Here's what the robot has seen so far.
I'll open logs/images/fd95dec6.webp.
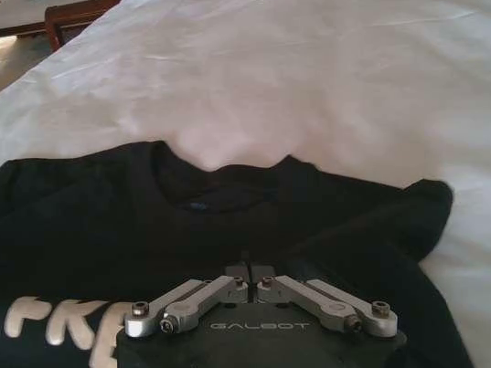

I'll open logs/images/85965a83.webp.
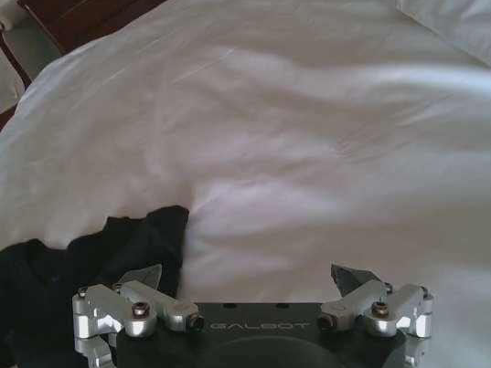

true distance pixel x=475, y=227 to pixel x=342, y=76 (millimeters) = 248
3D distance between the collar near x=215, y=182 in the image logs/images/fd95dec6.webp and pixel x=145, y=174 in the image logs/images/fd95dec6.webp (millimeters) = 80
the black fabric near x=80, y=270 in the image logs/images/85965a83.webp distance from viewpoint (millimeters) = 424
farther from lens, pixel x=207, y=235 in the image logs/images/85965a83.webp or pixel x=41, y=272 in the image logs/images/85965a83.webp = pixel x=41, y=272 in the image logs/images/85965a83.webp
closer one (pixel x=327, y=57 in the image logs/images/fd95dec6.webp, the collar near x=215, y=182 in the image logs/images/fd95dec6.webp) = collar near x=215, y=182 in the image logs/images/fd95dec6.webp
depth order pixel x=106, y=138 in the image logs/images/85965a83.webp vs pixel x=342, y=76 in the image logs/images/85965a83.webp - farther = pixel x=106, y=138 in the image logs/images/85965a83.webp
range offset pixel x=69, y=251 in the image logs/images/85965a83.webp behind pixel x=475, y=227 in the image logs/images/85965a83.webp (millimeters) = 194
